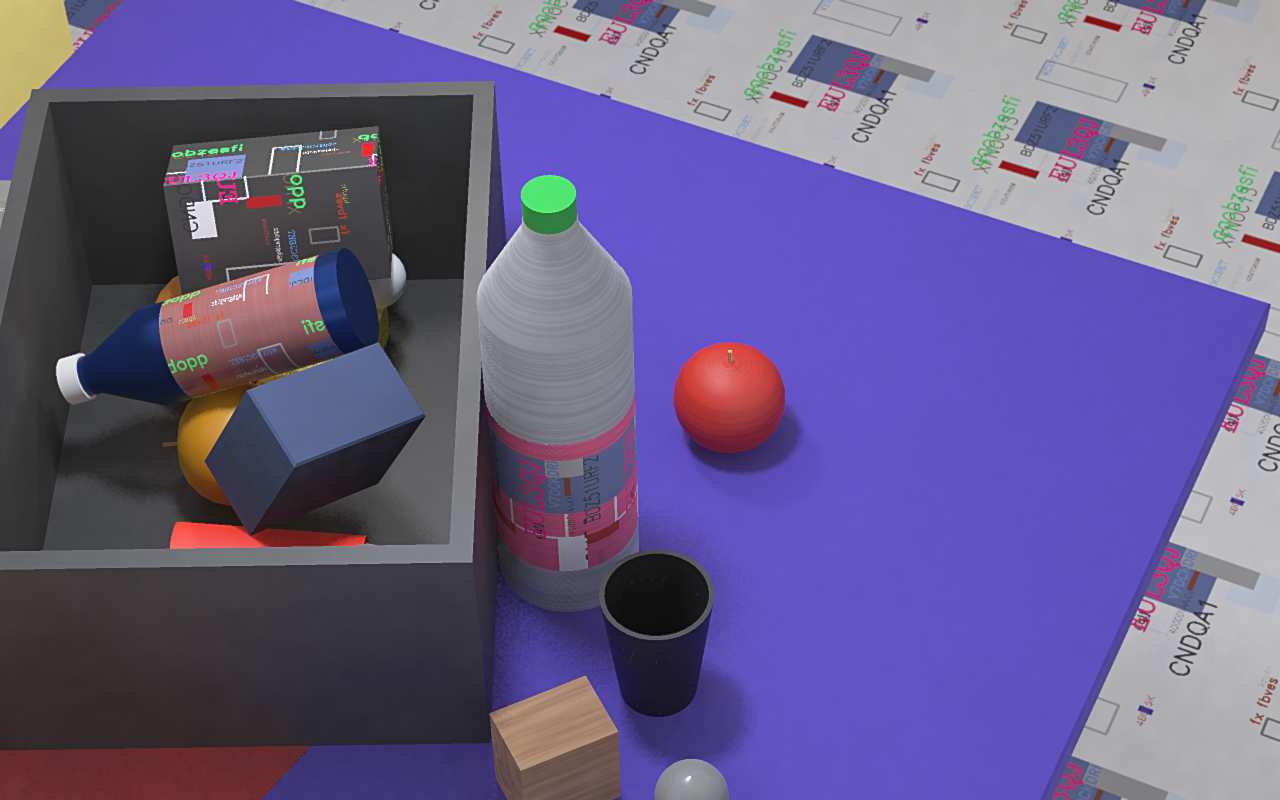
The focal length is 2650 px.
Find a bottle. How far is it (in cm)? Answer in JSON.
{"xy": [559, 403], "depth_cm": 149.7}
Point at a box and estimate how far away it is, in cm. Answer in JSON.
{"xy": [277, 204], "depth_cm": 166.6}
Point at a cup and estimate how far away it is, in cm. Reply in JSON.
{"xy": [657, 609], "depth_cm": 158.3}
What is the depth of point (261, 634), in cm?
149.1
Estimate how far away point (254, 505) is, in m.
1.58
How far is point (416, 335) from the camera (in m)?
1.79
